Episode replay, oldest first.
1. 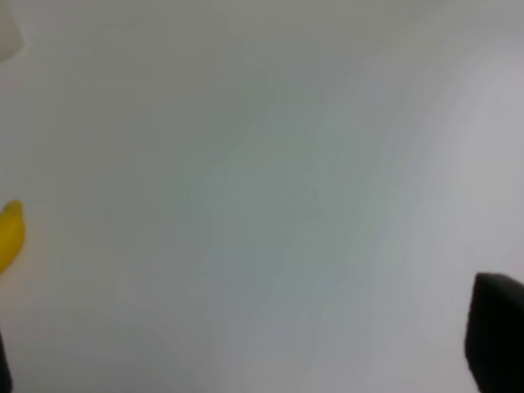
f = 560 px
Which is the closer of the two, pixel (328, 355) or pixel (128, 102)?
pixel (328, 355)
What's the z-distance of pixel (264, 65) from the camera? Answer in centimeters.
52.8 centimetres
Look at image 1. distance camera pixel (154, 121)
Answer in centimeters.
48.8 centimetres
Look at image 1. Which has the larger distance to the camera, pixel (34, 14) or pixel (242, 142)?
pixel (34, 14)
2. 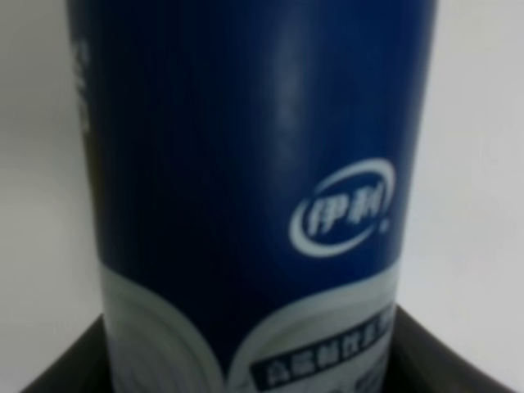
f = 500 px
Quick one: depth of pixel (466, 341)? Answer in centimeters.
22.5 centimetres
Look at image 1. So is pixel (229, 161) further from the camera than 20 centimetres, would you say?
yes
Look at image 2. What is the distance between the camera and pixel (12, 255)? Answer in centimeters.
19.9 centimetres
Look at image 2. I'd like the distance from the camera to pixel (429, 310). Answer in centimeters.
22.2 centimetres
